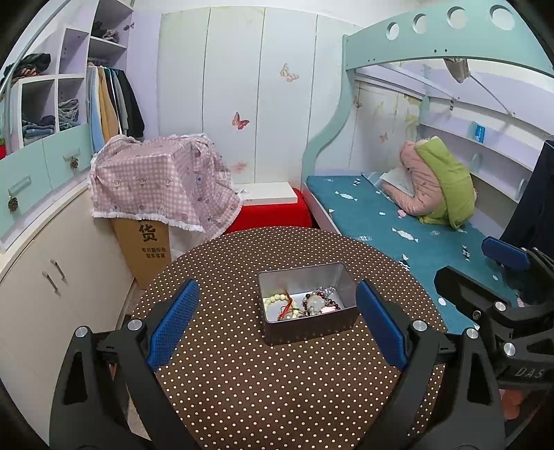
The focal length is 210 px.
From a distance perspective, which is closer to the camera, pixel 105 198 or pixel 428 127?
pixel 105 198

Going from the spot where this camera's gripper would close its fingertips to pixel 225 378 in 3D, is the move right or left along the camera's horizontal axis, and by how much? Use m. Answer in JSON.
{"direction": "left", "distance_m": 0.069}

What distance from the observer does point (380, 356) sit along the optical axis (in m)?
0.247

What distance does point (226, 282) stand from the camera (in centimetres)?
38.2

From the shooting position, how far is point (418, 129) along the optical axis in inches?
61.37

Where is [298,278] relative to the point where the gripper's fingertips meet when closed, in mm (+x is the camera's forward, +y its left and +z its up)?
(208, -36, -57)

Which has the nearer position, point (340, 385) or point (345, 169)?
point (340, 385)

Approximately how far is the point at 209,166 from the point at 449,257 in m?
1.481

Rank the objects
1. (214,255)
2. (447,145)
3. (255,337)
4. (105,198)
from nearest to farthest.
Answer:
(255,337), (214,255), (105,198), (447,145)

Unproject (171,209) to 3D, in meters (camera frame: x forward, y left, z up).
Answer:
(0.857, 0.467, 0.059)

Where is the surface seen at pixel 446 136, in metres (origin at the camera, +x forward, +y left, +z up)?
(1.233, -1.404, 0.717)

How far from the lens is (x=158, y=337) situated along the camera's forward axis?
68 mm

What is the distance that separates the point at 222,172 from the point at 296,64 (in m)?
0.962

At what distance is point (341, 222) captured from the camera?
1.121 meters

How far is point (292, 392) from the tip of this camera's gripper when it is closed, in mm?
203

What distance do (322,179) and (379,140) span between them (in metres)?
0.654

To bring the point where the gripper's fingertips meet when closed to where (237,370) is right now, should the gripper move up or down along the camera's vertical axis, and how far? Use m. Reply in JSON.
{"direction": "down", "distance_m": 0.167}

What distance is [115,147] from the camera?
2.865 ft

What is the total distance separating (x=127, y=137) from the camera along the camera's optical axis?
1.003m

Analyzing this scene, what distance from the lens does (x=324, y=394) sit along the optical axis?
206mm

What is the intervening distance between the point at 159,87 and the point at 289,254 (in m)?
1.507

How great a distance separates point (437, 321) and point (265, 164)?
151.8cm

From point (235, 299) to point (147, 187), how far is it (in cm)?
75.9

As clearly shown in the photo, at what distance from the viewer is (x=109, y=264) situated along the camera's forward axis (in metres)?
0.855

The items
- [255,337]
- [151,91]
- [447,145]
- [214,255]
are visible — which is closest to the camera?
[255,337]

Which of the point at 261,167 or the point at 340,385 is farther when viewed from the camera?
the point at 261,167

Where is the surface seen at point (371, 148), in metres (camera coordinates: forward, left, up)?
(1.632, -0.813, 0.642)
